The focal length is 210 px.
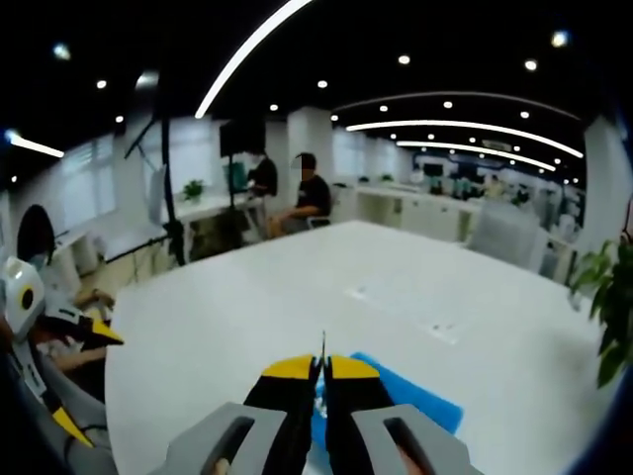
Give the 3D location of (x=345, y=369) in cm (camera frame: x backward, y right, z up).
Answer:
(-8.5, 1.2, -5.4)

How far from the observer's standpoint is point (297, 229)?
204.7cm

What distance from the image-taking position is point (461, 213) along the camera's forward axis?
1942 mm

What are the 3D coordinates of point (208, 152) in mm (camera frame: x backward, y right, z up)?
(-3396, -2197, 1952)

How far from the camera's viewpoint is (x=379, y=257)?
0.667 meters

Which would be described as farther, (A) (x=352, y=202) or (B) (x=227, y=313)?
(A) (x=352, y=202)

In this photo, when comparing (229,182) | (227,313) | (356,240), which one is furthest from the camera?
(229,182)

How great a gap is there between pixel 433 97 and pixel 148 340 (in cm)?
411.7

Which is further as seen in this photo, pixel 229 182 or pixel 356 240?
pixel 229 182

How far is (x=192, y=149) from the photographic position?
10.502 feet

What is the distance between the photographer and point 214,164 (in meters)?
3.526

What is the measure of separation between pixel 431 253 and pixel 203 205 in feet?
7.893

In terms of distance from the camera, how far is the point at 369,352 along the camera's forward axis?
1.026ft

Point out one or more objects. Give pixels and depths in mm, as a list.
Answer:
- container (420, 399): 181 mm

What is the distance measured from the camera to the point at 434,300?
434 mm

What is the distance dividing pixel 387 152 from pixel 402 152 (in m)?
0.445

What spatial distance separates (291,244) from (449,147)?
5.043m

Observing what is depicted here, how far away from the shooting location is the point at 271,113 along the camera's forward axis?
3.712 m
